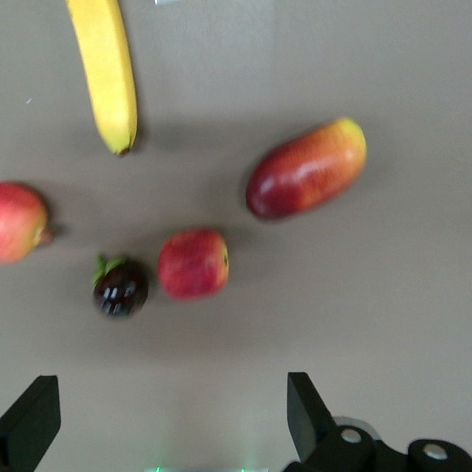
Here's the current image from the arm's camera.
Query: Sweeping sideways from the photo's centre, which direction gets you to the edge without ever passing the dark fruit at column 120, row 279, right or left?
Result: right
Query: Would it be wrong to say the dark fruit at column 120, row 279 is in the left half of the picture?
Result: no
